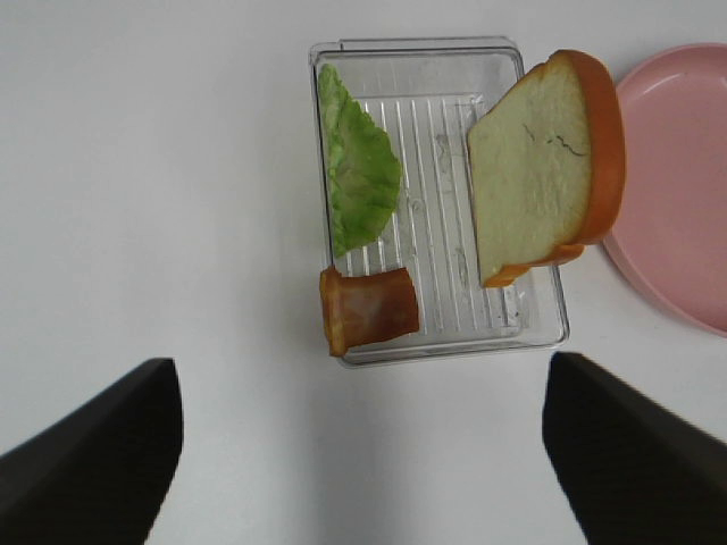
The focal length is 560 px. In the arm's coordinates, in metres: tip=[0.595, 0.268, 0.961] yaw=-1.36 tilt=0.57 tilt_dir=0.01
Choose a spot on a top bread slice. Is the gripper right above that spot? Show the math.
Top bread slice: pixel (546, 148)
Spot straight below the gripper: (304, 370)
Offset right in the image ~ 0.112 m
Offset up in the image ~ 0.114 m
Image right, in the arm's axes = (cos(yaw), sin(yaw)) = (cos(-1.36), sin(-1.36)) = (0.209, -0.978)
Image up, in the arm's axes = (-sin(yaw), cos(yaw)) = (0.978, 0.209)
Move = offset right * image right + offset up * image up = 0.112 * (0.209, -0.978) + 0.114 * (0.978, 0.209) = (0.135, -0.086) m
Goal = tip + move = (0.595, 0.268) + (0.135, -0.086) = (0.730, 0.182) m
Distance to move = sqrt(0.135**2 + (-0.086)**2) = 0.160 m
Lined up (within 0.02 m)? 0.160 >= 0.02, so no
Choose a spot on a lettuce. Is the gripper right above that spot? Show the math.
Lettuce: pixel (361, 165)
Spot straight below the gripper: (304, 370)
Offset right in the image ~ 0.033 m
Offset up in the image ~ 0.134 m
Image right, in the arm's axes = (cos(yaw), sin(yaw)) = (cos(-1.36), sin(-1.36)) = (0.209, -0.978)
Image up, in the arm's axes = (-sin(yaw), cos(yaw)) = (0.978, 0.209)
Move = offset right * image right + offset up * image up = 0.033 * (0.209, -0.978) + 0.134 * (0.978, 0.209) = (0.138, -0.004) m
Goal = tip + move = (0.595, 0.268) + (0.138, -0.004) = (0.733, 0.264) m
Distance to move = sqrt(0.138**2 + (-0.004)**2) = 0.138 m
Lined up (within 0.02 m)? 0.138 >= 0.02, so no
